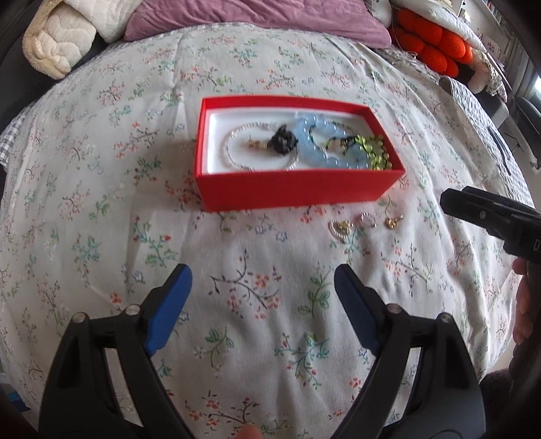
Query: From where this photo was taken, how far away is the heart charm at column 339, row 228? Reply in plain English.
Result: The heart charm at column 339, row 228 sits about 18.3 centimeters away.
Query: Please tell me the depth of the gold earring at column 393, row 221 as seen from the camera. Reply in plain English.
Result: Around 18.8 centimeters.
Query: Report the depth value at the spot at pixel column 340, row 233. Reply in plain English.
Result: I'd estimate 18.0 centimeters.
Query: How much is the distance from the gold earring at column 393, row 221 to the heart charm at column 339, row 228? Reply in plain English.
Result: Around 6.6 centimeters, point to point.
